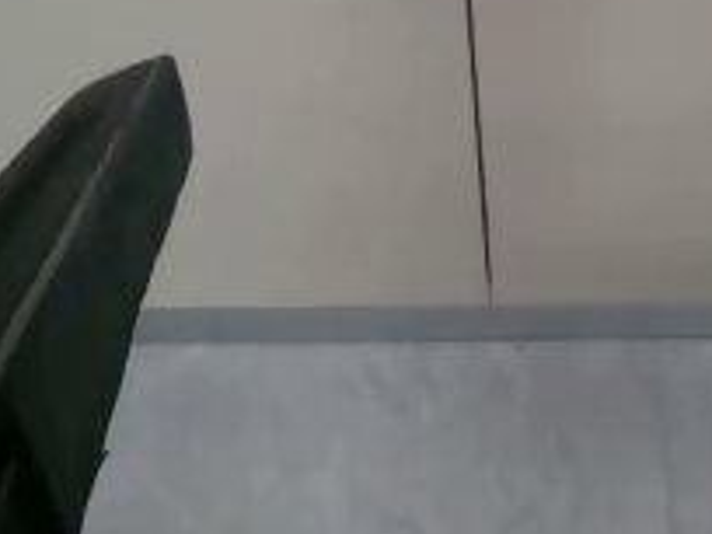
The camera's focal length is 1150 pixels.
The photo places point (500, 207) at a depth of 0.727 metres.
In this image, the depth of point (225, 82) is roughly 0.660 metres.
The range from the camera to point (493, 61) is 0.631 metres.
Of point (197, 521) and point (570, 225), the one with the larger depth is point (197, 521).
